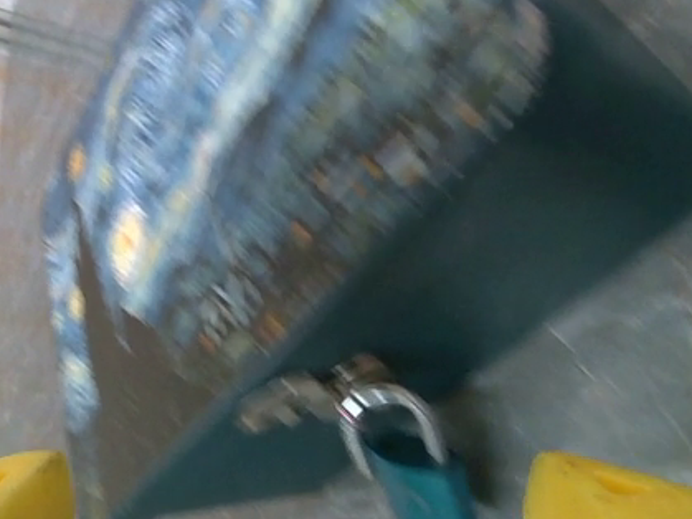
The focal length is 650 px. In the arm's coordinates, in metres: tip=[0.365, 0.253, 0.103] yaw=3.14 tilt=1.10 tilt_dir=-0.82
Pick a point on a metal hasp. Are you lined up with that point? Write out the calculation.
Metal hasp: pixel (299, 400)
Where the gripper would land if lowered vertically: (605, 454)
Offset right in the image ≈ -0.031 m
Offset up in the image ≈ 0.012 m
Image right, in the arm's axes = (cos(yaw), sin(yaw)) = (cos(3.14), sin(3.14)) = (-1.000, 0.002)
Image up, in the arm's axes = (-sin(yaw), cos(yaw)) = (-0.002, -1.000)
Move = offset right × image right + offset up × image up = -0.031 × (-1.000, 0.002) + 0.012 × (-0.002, -1.000) = (0.031, -0.012) m
New position = tip + move = (0.365, 0.253) + (0.031, -0.012) = (0.396, 0.241) m
Distance to move = √(0.031² + (-0.012)²) = 0.033 m
Lined up (within 0.02 m)? 0.033 ≥ 0.02, so no
